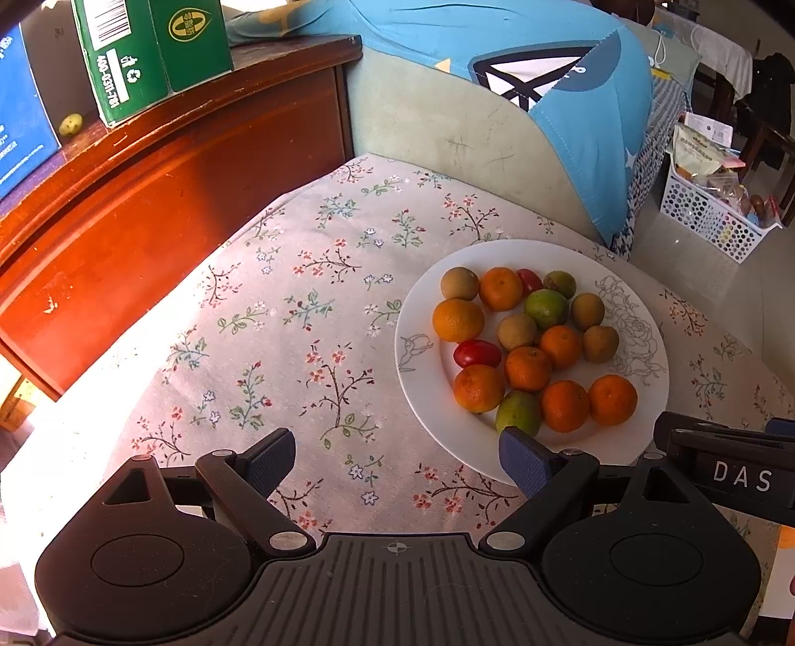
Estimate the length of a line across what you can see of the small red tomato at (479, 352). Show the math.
True size ≈ 3.1 cm
Edge pixels: (453, 354), (501, 352)
Size in the image = √((501 - 453)² + (354 - 352)²) = 48 px
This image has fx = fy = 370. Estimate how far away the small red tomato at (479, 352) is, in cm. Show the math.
Distance = focal length × true size / size in the image = 370 × 3.1 / 48 = 23.9 cm
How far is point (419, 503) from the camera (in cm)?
20.2
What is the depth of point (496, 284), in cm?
25.4
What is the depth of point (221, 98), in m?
0.239
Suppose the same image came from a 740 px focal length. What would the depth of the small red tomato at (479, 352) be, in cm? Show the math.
Distance = focal length × true size / size in the image = 740 × 3.1 / 48 = 47.8 cm
